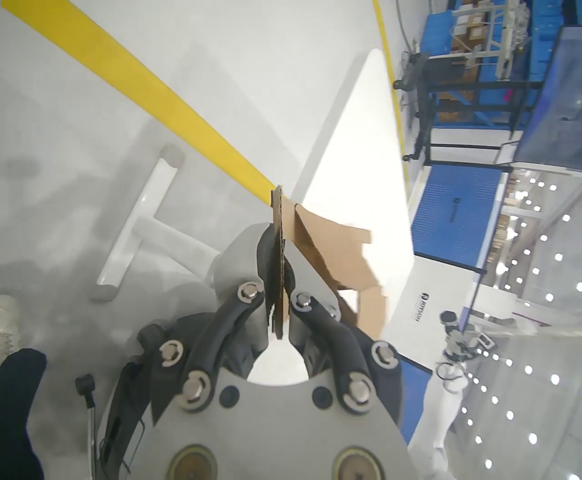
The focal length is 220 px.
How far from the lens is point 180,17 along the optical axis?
56.9 cm

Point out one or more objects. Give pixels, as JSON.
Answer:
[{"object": "carton", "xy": [318, 255]}]

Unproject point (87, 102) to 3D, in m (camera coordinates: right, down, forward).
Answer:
(-0.453, -0.335, 0.479)

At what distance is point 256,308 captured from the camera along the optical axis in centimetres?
8.9

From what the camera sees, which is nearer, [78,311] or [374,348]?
[374,348]

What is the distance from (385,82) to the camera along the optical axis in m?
0.233

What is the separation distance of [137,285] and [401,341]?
336.7 centimetres

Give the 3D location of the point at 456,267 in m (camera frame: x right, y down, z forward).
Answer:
(2.418, 0.320, 2.843)

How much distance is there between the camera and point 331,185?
21.0cm

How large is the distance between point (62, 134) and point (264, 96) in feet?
2.252

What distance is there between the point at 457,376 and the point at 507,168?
345.3 cm

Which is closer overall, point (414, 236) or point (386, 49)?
point (386, 49)

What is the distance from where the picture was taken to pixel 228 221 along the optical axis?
2.826 ft

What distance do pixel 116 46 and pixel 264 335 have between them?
0.765 m

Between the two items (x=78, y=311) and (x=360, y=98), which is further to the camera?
(x=78, y=311)

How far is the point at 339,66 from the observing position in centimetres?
118.1

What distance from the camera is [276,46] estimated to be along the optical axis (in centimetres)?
84.1

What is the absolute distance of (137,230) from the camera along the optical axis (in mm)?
592
